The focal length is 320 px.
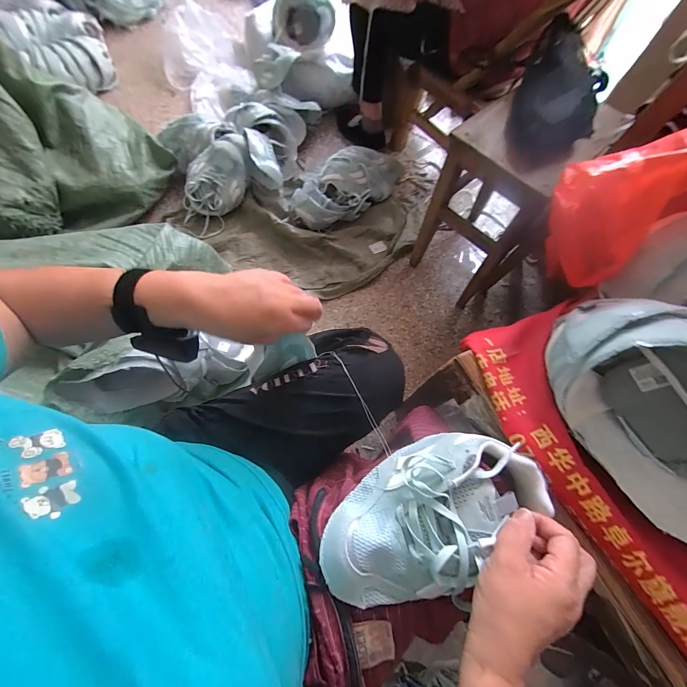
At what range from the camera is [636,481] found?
1.071ft

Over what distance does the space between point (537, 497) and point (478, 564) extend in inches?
3.58

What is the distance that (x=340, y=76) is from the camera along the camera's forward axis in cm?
108.7

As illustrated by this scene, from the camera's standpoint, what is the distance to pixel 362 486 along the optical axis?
1.180 ft

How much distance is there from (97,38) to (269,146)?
102.7cm

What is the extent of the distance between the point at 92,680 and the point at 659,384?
0.491m

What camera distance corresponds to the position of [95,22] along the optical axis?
1355 mm

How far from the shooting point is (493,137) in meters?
0.605

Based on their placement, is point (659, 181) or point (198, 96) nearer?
point (659, 181)

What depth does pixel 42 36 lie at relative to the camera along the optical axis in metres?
1.181

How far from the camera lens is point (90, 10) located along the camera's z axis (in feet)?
4.612

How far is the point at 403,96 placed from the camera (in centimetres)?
99.6

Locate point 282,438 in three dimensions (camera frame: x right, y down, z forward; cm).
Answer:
(-7.7, 12.0, 39.9)

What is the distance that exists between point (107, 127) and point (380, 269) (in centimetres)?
93.6

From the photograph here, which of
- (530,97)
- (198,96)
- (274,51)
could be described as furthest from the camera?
(198,96)

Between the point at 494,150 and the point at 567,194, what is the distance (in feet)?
0.931

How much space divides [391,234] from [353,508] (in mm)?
874

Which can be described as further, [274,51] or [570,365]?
[274,51]

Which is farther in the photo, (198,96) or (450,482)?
(198,96)

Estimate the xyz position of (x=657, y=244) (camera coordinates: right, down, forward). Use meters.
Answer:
(0.346, -0.109, 0.350)

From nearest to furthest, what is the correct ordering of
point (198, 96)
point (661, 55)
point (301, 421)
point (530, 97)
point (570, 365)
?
1. point (570, 365)
2. point (301, 421)
3. point (530, 97)
4. point (661, 55)
5. point (198, 96)

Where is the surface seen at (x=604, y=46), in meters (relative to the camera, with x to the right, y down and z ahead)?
(1.201, -1.365, 1.455)

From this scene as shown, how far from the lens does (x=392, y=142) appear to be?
1.169 meters
